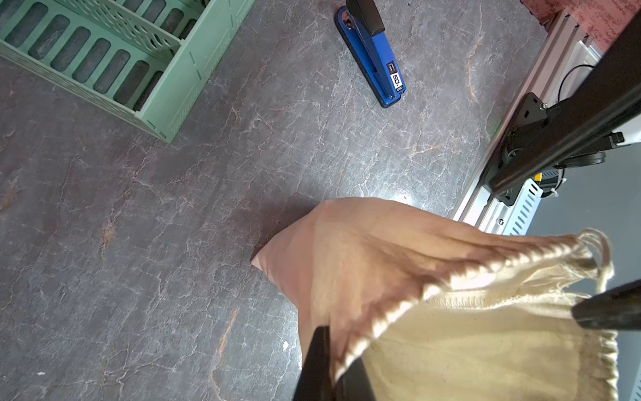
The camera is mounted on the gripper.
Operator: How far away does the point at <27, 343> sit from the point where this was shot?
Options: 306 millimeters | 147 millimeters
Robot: 306 millimeters
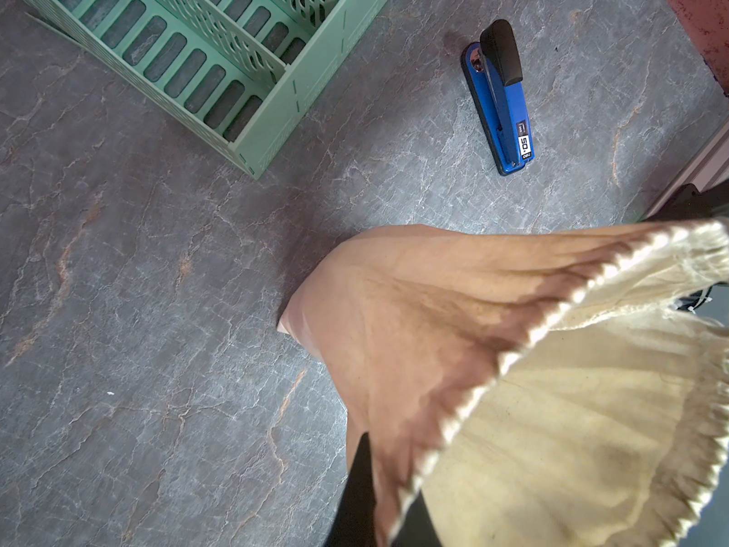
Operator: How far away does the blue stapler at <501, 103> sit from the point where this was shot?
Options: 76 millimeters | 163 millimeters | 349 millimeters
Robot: 349 millimeters
